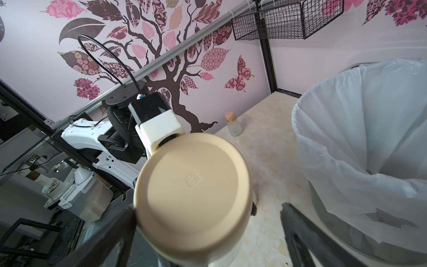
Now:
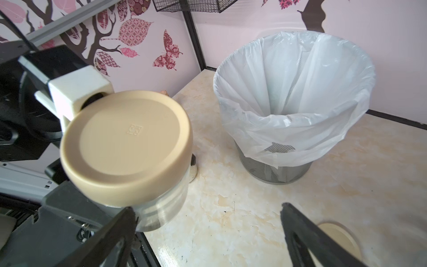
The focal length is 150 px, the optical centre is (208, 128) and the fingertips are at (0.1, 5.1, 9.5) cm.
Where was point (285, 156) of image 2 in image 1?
[397, 232]
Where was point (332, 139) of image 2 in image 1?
out of view
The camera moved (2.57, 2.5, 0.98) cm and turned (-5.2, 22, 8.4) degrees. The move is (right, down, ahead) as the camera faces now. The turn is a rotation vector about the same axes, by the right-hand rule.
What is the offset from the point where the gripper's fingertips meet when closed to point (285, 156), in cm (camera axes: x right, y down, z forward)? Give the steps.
Match in image 1: (397, 232)
Lens distortion: small, but non-square pixels can throw off triangulation
Depth ≈ 25.7 cm
Right of the camera ≈ 13.3 cm
Down from the camera ≈ 4.4 cm
From the fingertips = (right, down, depth) - fingertips = (13.3, 4.4, 25.7) - (0.1, 5.1, 9.5) = (13.2, -0.7, 16.2) cm
Is that point where the fingertips would close? no
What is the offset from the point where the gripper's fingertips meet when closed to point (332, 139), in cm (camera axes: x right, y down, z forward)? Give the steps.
Match in image 1: out of view, so can't triangulate
Depth ≈ 24.0 cm
Right of the camera ≈ 20.0 cm
Down from the camera ≈ 1.7 cm
From the fingertips = (right, down, depth) - fingertips = (20.0, 1.7, 24.0) - (0.1, 5.1, 9.5) = (19.9, -3.4, 14.5) cm
Is that point where the fingertips would close? no
